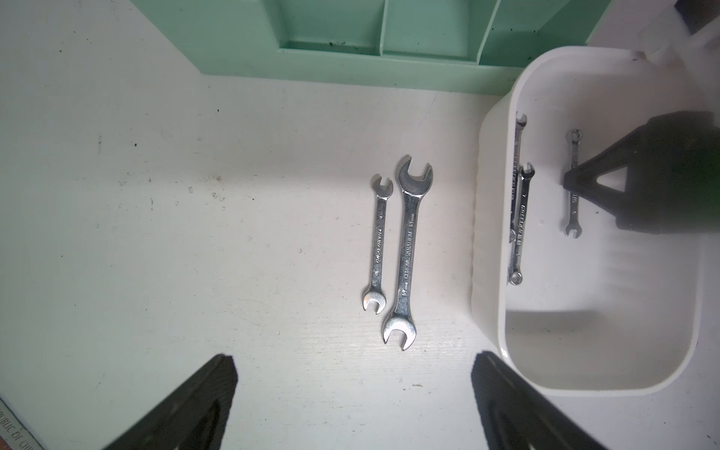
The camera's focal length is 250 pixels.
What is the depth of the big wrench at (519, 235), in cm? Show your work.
Physical span ≈ 11.4 cm
Edge pixels: (514, 284), (528, 163)
Span in pixels = √((528 - 514)² + (284 - 163)²) = 122 px
Depth = focal length · physical span / span in pixels = 250 · 11.4 / 122 = 23.4 cm
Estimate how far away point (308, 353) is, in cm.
24.5
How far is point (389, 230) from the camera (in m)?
0.25
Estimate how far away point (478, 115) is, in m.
0.25
